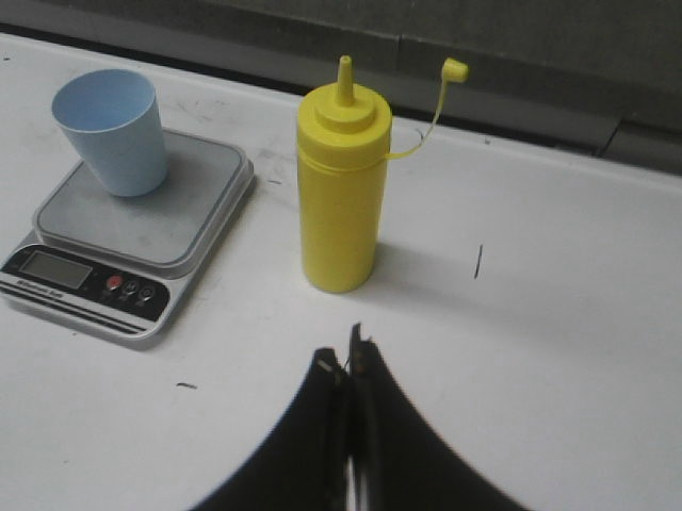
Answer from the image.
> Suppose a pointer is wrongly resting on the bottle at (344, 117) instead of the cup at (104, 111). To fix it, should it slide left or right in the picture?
left
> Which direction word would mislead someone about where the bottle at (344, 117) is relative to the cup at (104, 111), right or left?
left
